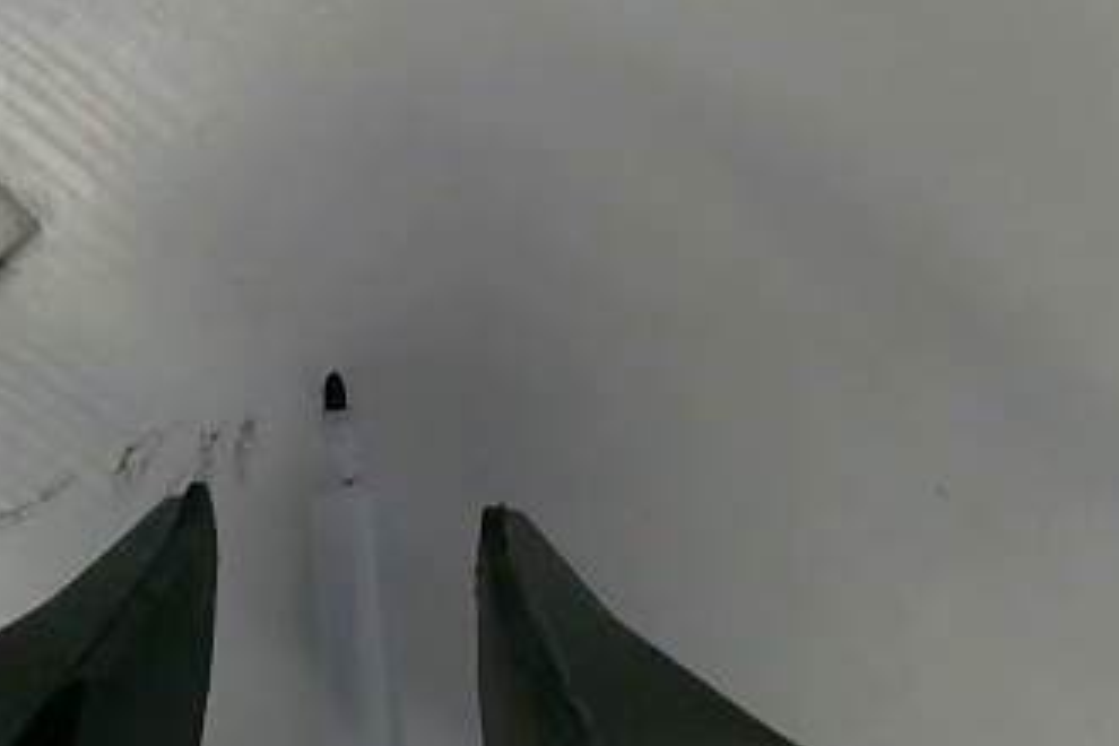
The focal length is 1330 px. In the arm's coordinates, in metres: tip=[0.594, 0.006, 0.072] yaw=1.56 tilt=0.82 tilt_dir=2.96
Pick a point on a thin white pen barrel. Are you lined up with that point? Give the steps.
Thin white pen barrel: at (344, 517)
Where the gripper would land, going straight down: (304, 467)
Offset right in the image ~ 0.006 m
Offset up in the image ~ -0.008 m
Image right, in the arm's axes = (cos(yaw), sin(yaw)) = (cos(1.56), sin(1.56)) = (0.011, 1.000)
Image up, in the arm's axes = (-sin(yaw), cos(yaw)) = (-1.000, 0.011)
Move = offset right * image right + offset up * image up = 0.006 * (0.011, 1.000) + (-0.008) * (-1.000, 0.011) = (0.008, 0.006) m
Goal = tip + move = (0.594, 0.006) + (0.008, 0.006) = (0.602, 0.012) m
Distance to move = sqrt(0.008**2 + 0.006**2) = 0.010 m
Lined up (within 0.02 m)? 0.010 < 0.02, so yes
